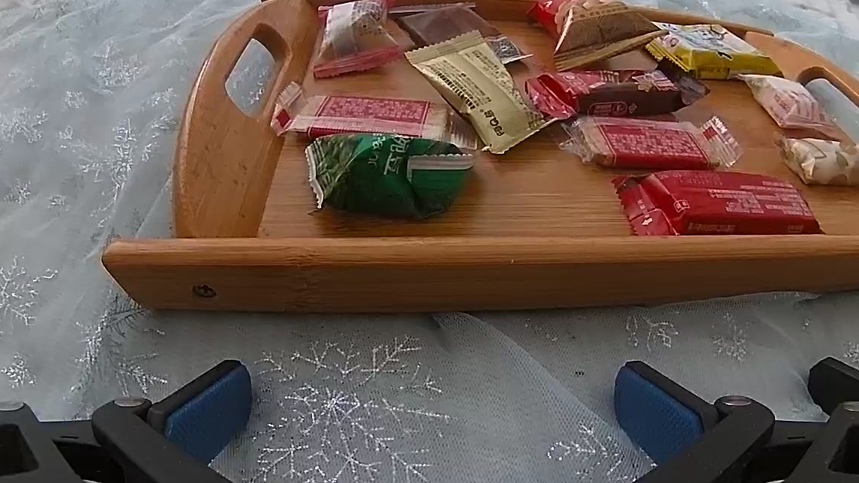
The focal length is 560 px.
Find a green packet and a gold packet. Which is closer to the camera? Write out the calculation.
Green packet: at (385, 177), depth ≈ 18.0 cm
Gold packet: at (479, 91), depth ≈ 23.8 cm
Depths: 18.0 < 23.8
Closer: green packet
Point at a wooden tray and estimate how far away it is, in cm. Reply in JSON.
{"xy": [516, 263], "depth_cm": 15.7}
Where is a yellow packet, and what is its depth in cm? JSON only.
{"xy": [715, 53], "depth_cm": 29.8}
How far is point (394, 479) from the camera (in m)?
0.128
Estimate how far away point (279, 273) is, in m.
0.153
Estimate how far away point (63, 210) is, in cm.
19.3
